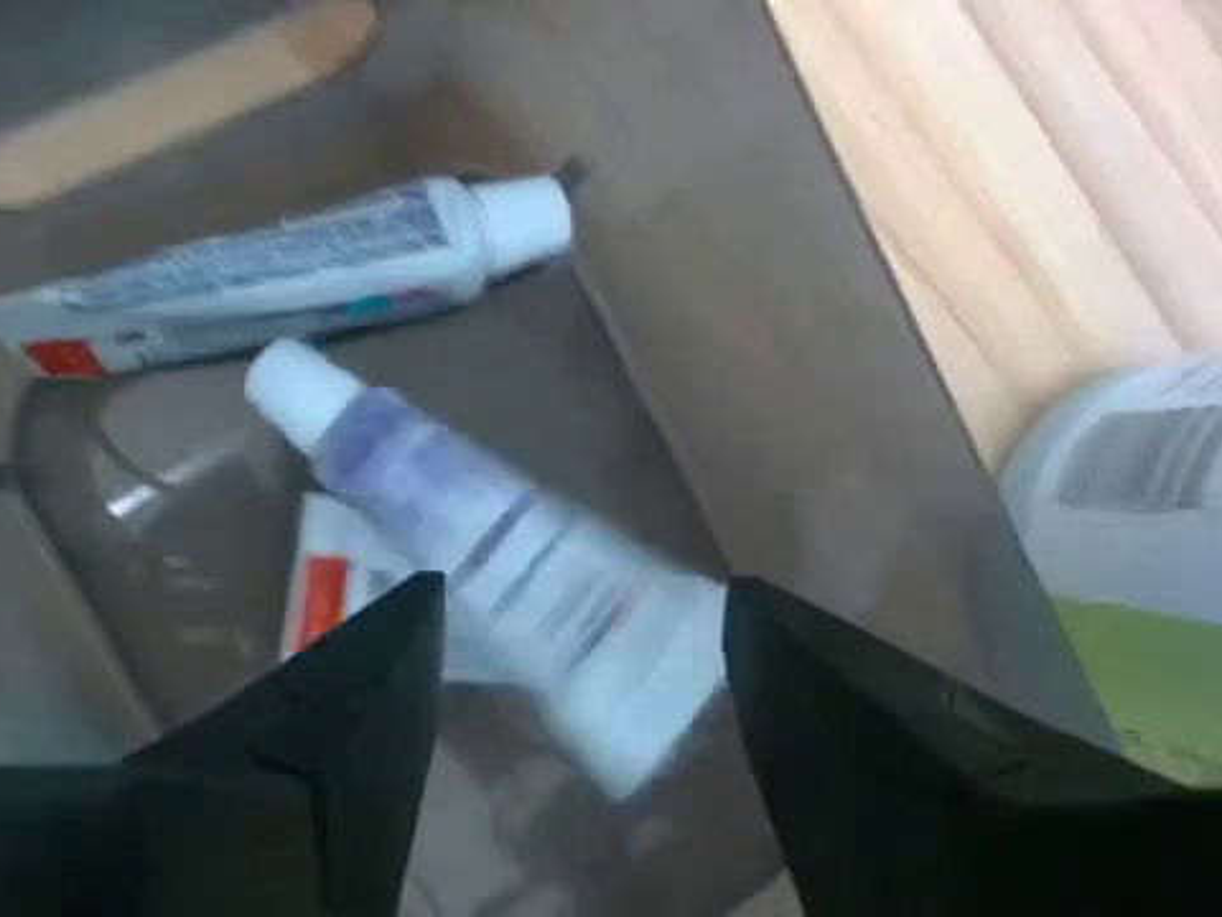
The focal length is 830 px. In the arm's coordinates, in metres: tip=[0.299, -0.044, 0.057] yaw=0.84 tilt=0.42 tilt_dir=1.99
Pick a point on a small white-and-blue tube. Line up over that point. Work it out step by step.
Small white-and-blue tube: pixel (477, 551)
Spot straight below the gripper: (534, 570)
Error right in the image ~ -0.011 m
Error up in the image ~ 0.003 m
Image right, in the arm's axes = (cos(yaw), sin(yaw)) = (cos(0.84), sin(0.84)) = (0.667, 0.745)
Image up, in the arm's axes = (-sin(yaw), cos(yaw)) = (-0.745, 0.667)
Move = error right * image right + error up * image up = -0.011 * (0.667, 0.745) + 0.003 * (-0.745, 0.667) = (-0.010, -0.006) m
New position = tip + move = (0.299, -0.044) + (-0.010, -0.006) = (0.289, -0.050) m
Distance to move = sqrt((-0.010)**2 + (-0.006)**2) = 0.012 m
Already lined up (within 0.02 m)? 0.012 < 0.02, so yes
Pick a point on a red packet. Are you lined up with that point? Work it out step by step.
Red packet: pixel (314, 599)
Spot straight below the gripper: (534, 570)
Error right in the image ~ -0.041 m
Error up in the image ~ -0.006 m
Image right, in the arm's axes = (cos(yaw), sin(yaw)) = (cos(0.84), sin(0.84)) = (0.667, 0.745)
Image up, in the arm's axes = (-sin(yaw), cos(yaw)) = (-0.745, 0.667)
Move = error right * image right + error up * image up = -0.041 * (0.667, 0.745) + (-0.006) * (-0.745, 0.667) = (-0.023, -0.035) m
New position = tip + move = (0.299, -0.044) + (-0.023, -0.035) = (0.276, -0.079) m
Distance to move = sqrt((-0.023)**2 + (-0.035)**2) = 0.042 m
Lined up (within 0.02 m)? 0.042 >= 0.02, so no
